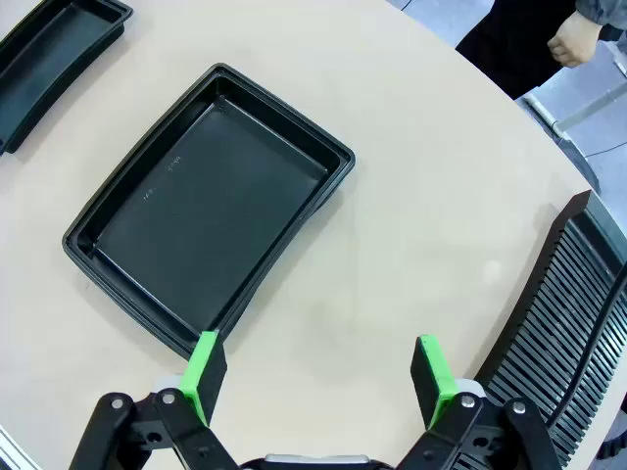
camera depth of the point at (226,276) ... 254 mm
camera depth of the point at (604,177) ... 1394 mm
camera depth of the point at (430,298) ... 279 mm
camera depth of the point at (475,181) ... 304 mm
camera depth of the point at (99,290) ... 238 mm
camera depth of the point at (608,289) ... 287 mm
